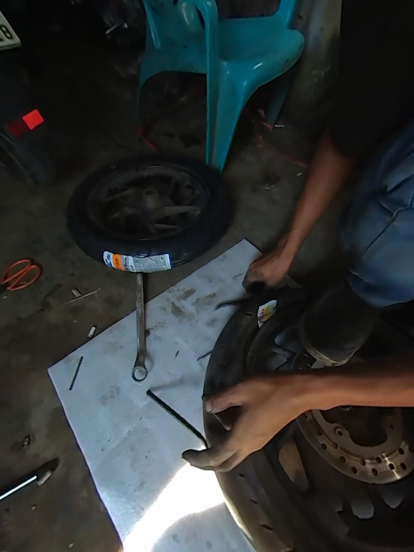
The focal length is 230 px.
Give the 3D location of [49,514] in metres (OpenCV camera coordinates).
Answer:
(-0.282, 0.428, 0.411)

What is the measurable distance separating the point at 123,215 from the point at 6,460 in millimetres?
625

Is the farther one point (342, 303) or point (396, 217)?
point (342, 303)

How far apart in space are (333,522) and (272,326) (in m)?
0.29

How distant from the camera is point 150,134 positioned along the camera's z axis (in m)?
1.03

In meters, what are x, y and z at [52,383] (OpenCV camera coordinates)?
(-0.348, 0.243, 0.517)

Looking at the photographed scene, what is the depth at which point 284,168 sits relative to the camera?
937 mm

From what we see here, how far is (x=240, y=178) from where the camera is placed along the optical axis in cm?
91.1

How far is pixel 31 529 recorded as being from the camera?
401 mm

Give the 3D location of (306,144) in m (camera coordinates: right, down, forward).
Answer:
(0.404, -0.533, 0.929)

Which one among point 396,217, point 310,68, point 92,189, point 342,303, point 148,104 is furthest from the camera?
point 148,104

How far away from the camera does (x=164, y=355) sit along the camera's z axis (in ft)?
1.82

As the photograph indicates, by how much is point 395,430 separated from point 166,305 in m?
0.52

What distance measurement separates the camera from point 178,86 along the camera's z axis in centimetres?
114.2

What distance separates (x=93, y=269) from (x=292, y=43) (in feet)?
3.13

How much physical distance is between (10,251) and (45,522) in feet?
2.29

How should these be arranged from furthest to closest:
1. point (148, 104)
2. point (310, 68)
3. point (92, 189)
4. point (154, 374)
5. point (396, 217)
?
point (148, 104) → point (310, 68) → point (92, 189) → point (154, 374) → point (396, 217)

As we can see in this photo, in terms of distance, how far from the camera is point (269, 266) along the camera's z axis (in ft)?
1.78

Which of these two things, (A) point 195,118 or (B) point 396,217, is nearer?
(B) point 396,217

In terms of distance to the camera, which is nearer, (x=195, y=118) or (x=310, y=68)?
(x=310, y=68)

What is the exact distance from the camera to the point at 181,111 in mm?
1149

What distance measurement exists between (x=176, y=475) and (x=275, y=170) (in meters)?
1.01

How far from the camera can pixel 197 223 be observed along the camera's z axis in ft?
2.09
